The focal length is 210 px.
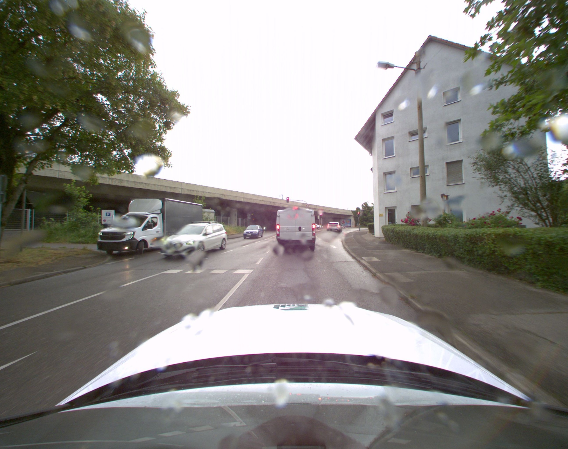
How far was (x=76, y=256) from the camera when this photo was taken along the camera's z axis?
9.77 m

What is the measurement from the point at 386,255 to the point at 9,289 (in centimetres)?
1141

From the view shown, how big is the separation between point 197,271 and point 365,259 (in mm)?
5853

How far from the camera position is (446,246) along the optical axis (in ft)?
23.0

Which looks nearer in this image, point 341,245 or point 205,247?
point 205,247

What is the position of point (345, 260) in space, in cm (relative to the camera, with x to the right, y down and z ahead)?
(221, 141, 815)

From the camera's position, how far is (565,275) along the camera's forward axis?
3677mm

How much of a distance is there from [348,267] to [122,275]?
7104mm

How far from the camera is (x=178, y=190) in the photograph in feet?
104

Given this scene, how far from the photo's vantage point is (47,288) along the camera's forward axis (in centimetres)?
527

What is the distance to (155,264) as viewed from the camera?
837cm

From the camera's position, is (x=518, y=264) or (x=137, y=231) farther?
(x=137, y=231)

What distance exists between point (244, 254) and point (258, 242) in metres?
6.22

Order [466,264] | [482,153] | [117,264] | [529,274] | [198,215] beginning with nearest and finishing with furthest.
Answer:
[529,274]
[466,264]
[482,153]
[117,264]
[198,215]

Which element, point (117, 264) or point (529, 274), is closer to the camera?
point (529, 274)

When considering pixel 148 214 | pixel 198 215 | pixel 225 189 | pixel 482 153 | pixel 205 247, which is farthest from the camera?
pixel 225 189

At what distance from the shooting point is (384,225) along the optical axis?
1431 centimetres

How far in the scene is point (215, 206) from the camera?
136ft

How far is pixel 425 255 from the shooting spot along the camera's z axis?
312 inches

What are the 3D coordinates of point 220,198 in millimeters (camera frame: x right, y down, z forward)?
(-12206, -4326, 38290)

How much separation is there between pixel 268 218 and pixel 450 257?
73307mm

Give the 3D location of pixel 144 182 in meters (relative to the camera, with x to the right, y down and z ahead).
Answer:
(-19.18, -5.40, 28.40)

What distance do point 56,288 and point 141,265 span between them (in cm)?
268
